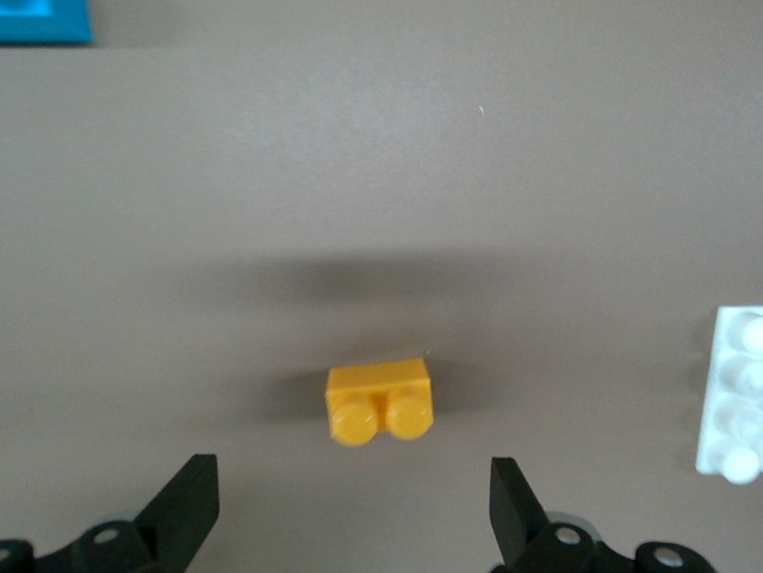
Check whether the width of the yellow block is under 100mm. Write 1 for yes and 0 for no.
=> 1
